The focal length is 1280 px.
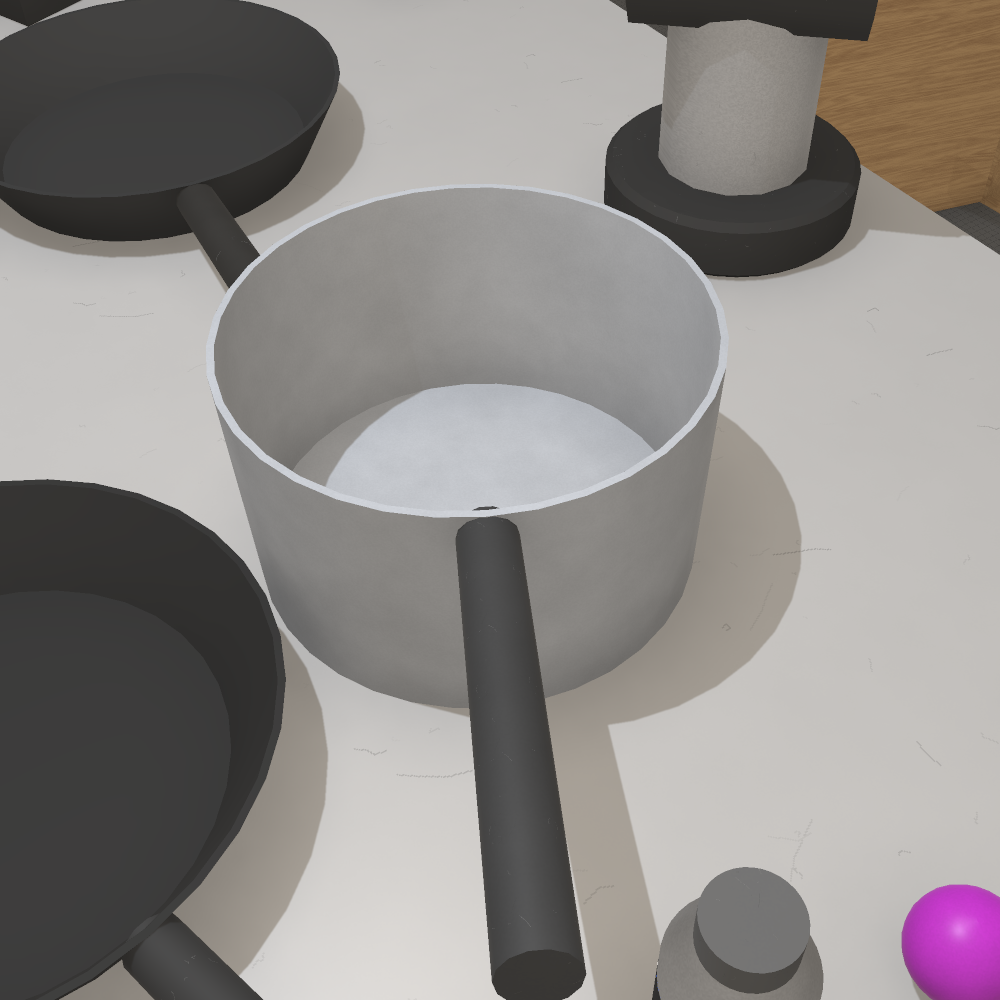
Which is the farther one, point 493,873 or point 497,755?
point 497,755

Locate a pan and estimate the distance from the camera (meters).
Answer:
(160, 119), 0.822 meters

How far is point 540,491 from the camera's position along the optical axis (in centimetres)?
58.5

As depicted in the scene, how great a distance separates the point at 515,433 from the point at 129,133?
37.2cm

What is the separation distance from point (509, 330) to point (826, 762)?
25.1 centimetres

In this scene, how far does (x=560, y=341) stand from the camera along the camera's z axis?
608 mm

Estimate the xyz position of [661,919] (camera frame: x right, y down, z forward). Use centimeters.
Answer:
(5.6, 14.7, 44.7)

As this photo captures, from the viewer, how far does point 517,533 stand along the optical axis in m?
0.426

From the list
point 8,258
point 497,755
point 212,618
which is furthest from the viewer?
point 8,258

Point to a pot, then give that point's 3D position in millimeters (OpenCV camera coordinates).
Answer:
(470, 411), at (-14, -43, 624)

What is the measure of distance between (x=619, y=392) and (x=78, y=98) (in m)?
0.463

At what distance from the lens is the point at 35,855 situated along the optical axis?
1.525 ft

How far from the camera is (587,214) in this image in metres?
0.552

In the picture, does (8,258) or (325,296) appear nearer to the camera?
(325,296)

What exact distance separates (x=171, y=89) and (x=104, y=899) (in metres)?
0.578

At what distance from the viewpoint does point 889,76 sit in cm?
160.9

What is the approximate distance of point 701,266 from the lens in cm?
69.4

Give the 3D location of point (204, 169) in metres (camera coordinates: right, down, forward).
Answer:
(-0.180, -0.202, 0.780)

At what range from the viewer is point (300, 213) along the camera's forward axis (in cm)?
75.2
